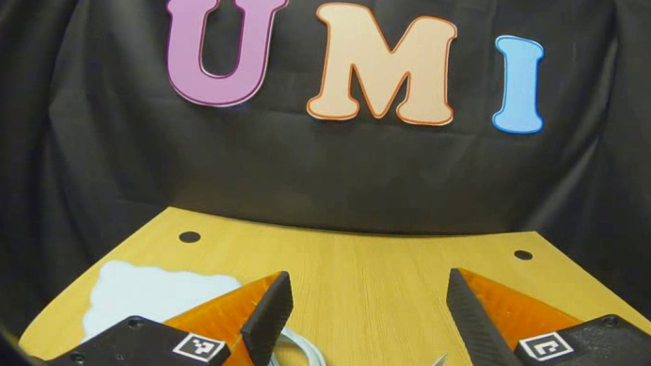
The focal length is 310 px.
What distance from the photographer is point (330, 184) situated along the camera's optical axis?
0.71 metres

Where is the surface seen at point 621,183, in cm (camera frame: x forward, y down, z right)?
(51.2, 3.8, 77.7)

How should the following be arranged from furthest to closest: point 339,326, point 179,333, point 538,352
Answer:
1. point 339,326
2. point 179,333
3. point 538,352

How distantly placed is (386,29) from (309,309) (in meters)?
0.65

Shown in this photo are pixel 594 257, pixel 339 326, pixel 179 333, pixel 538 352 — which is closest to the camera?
pixel 538 352

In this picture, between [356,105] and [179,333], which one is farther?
[356,105]

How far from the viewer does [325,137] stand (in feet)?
2.17

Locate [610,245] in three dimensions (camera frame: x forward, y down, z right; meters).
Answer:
(0.529, 0.233, 0.752)

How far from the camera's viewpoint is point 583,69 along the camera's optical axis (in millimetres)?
533

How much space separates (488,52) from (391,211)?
0.50 metres

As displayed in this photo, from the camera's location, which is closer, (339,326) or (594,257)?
(339,326)

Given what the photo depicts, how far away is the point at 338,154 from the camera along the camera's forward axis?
2.216 feet

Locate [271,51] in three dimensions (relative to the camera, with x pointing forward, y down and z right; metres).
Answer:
(0.590, -0.318, -0.127)

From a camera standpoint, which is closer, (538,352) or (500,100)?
(538,352)

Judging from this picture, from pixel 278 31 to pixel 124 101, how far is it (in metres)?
0.46

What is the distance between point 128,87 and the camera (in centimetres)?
62.9

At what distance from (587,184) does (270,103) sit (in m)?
0.92

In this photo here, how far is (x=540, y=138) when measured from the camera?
2.039 ft

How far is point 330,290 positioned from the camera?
1.744 ft

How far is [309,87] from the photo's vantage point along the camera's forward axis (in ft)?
2.01

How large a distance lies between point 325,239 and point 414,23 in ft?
1.98

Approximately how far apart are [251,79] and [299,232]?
0.42 metres

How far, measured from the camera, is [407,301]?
0.50 m
